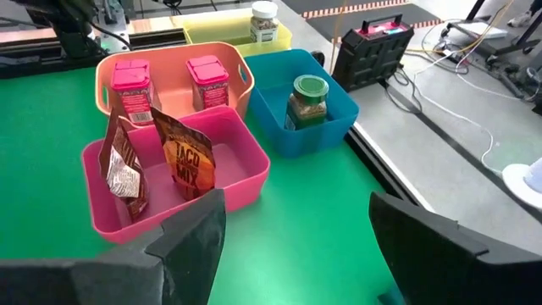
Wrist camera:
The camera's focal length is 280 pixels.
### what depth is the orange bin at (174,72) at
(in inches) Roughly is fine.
18 in.

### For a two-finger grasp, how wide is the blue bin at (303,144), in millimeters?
206 mm.

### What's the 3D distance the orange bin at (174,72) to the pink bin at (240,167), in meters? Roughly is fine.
0.21 m.

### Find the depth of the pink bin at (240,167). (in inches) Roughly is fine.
15 in.

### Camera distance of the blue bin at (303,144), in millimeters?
390 mm.

